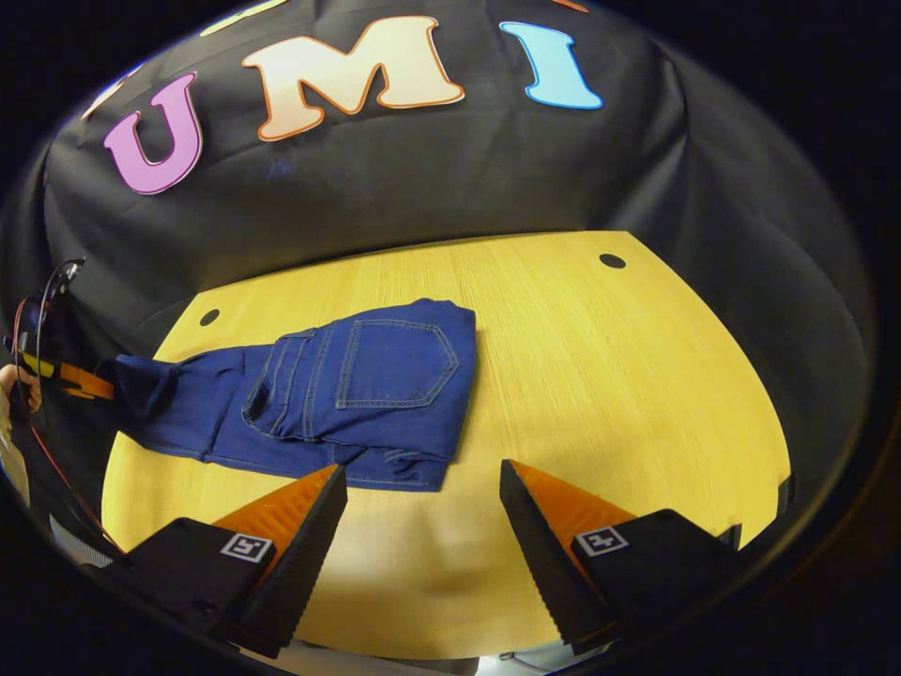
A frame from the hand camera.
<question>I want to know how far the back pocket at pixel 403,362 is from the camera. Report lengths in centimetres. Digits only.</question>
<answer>32.0</answer>
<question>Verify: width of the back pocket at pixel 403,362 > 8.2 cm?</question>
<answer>Yep</answer>
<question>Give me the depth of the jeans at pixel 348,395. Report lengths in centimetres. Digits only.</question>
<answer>30.7</answer>
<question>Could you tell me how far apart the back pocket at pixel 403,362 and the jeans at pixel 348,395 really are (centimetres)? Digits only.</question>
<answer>7.0</answer>
